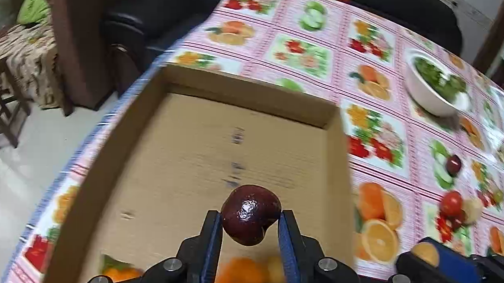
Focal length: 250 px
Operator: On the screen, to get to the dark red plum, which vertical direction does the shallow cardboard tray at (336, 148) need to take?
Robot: down
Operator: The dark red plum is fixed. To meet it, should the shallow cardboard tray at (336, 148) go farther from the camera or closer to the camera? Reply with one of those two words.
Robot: closer
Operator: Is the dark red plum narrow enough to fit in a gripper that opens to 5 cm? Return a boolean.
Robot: true
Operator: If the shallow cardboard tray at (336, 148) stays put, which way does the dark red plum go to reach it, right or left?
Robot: right
